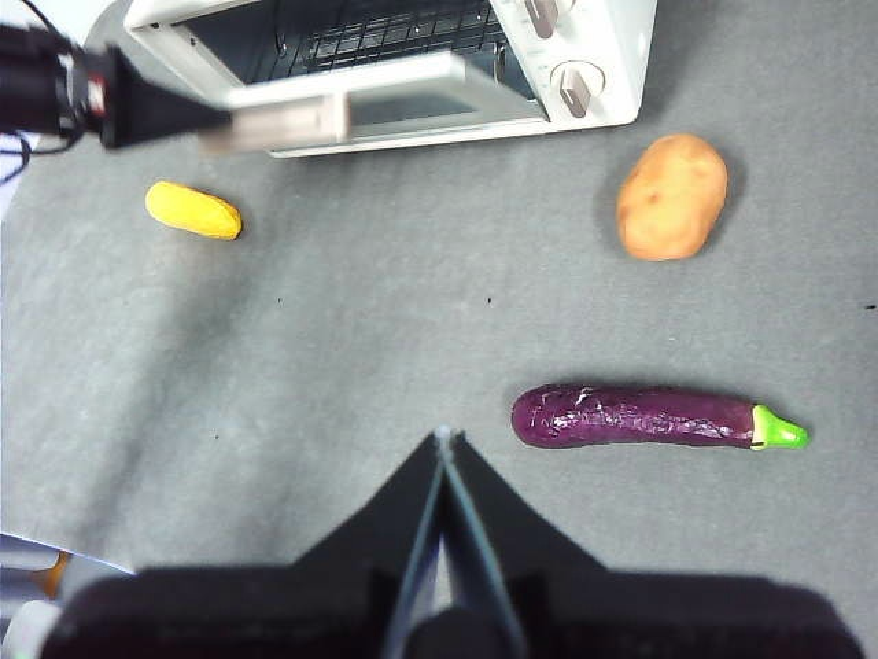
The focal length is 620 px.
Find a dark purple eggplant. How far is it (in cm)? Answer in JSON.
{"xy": [556, 415], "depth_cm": 39.1}
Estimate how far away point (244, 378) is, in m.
0.571
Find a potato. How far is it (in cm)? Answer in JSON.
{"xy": [672, 195], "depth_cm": 39.5}
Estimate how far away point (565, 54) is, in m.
0.403
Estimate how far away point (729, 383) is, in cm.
39.3
